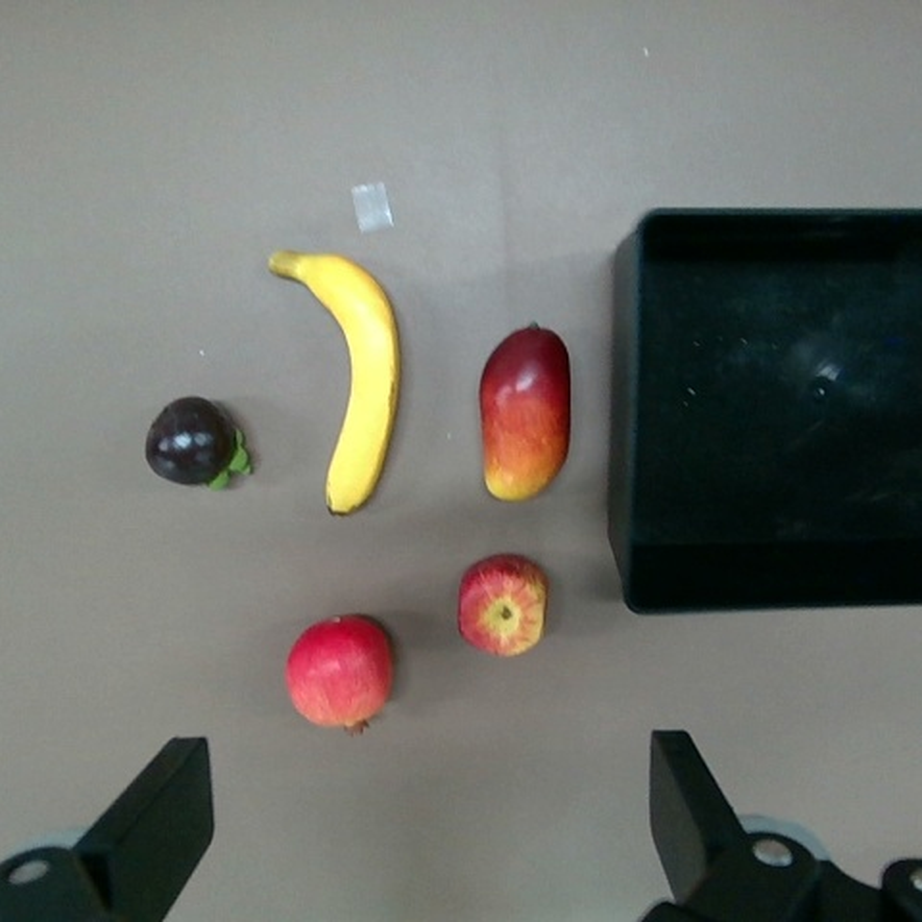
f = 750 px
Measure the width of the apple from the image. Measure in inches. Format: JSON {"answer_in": 2.4}
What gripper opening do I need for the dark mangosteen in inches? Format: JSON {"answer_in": 2.6}
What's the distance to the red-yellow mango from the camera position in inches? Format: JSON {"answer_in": 19.4}
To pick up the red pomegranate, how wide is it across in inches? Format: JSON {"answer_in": 3.1}
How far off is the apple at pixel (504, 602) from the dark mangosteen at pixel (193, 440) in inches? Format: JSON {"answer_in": 9.4}
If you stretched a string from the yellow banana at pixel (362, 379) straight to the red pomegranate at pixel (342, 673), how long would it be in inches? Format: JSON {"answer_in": 8.0}
